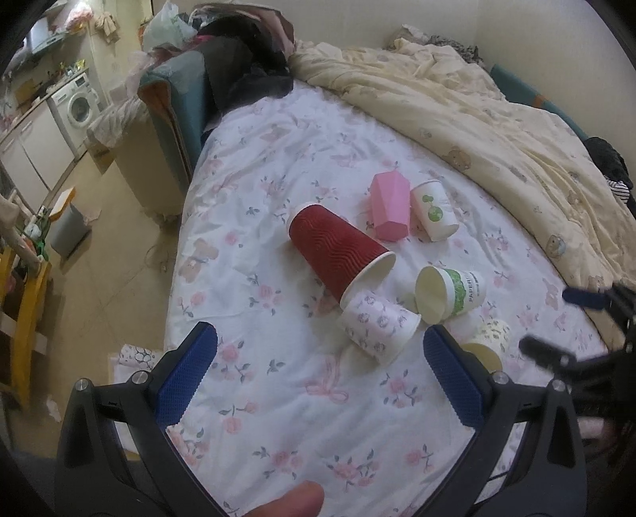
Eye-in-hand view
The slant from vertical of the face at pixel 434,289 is 0°.
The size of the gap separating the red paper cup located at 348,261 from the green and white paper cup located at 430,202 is 4.6 inches.
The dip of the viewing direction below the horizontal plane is 59°.
